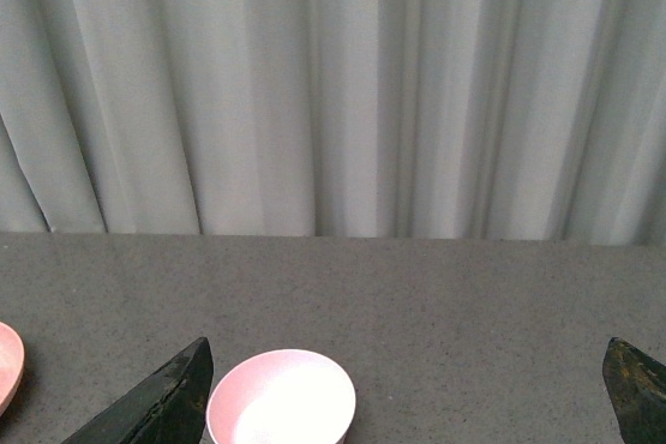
Tell me whether the hand should shift up or down, as the wrist camera sees it, to point at the bowl at <280, 411>.
down
left/right distance from the fingertips to the bowl at <280, 411>
(in cm)
8 left
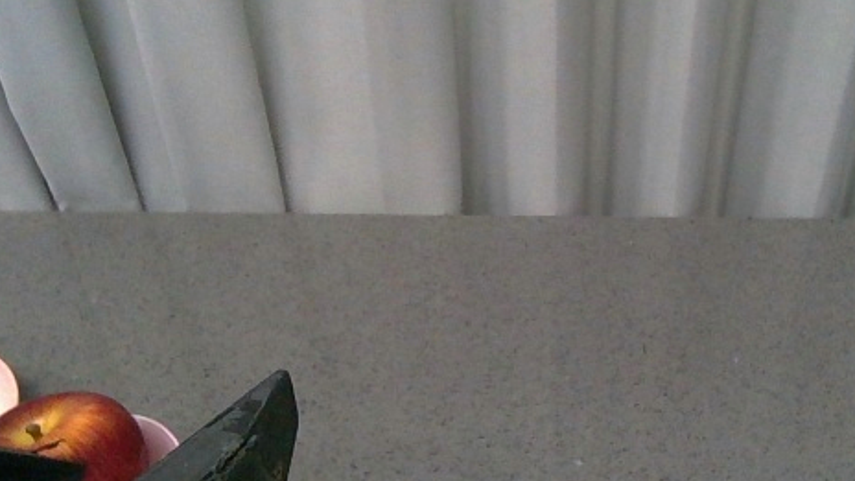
Tell me whether the hand should shift up or down, as the wrist camera sees it, to point at the apple.
down
left/right distance from the fingertips to the apple
(in cm)
23 left
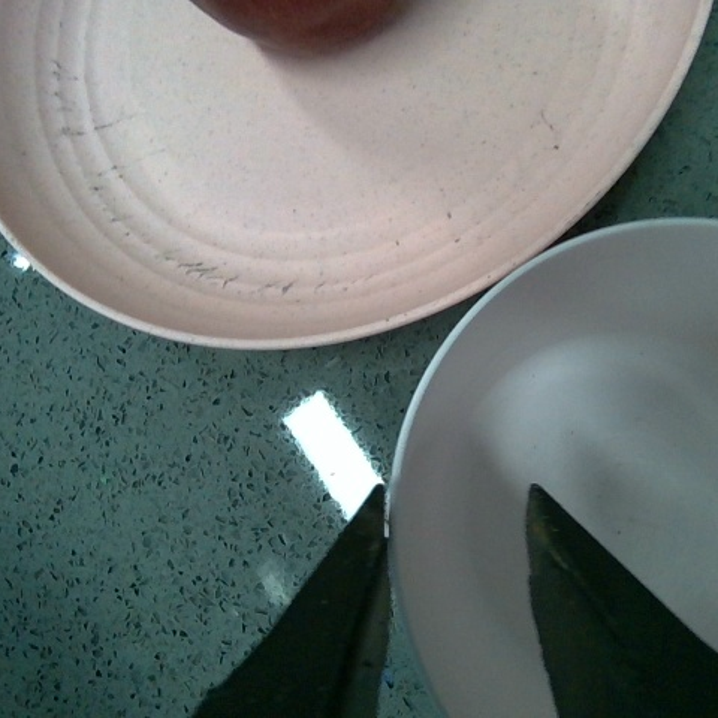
Tell me whether the hand should shift up or down, as the wrist camera sees it, to point at the plate at <223, 193>.
up
left/right distance from the fingertips to the plate at <223, 193>
(in cm)
6 left
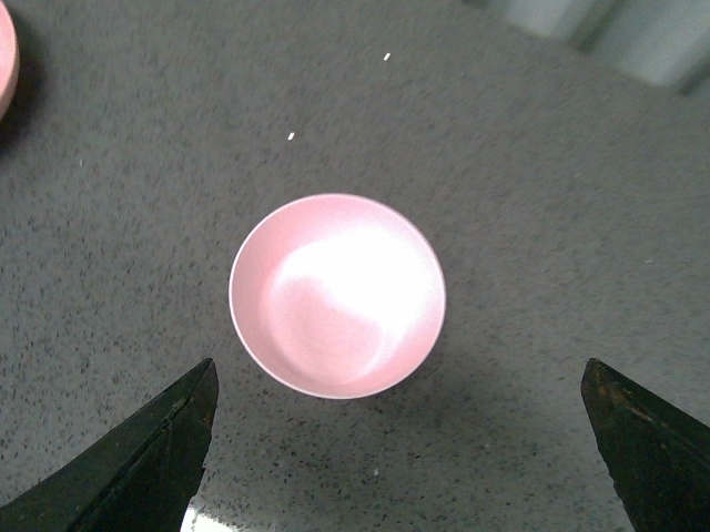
left/right distance from the fingertips to the bowl at <338, 290>
(in cm)
2 left
